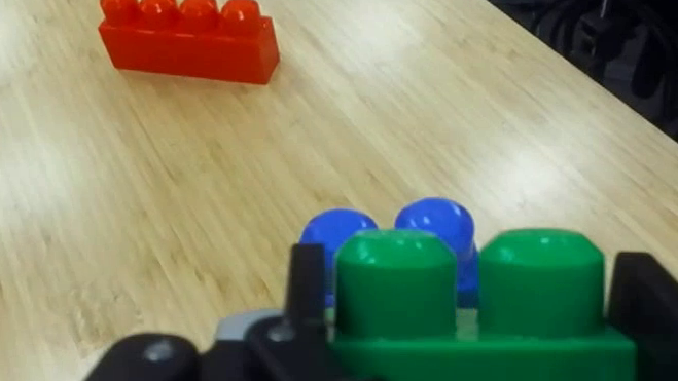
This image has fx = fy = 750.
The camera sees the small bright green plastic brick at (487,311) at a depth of 158 mm.
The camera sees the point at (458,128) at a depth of 505 mm.
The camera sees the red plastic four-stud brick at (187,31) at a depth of 545 mm.
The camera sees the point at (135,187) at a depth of 503 mm.
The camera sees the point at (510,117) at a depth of 505 mm.
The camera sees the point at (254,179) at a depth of 495 mm.
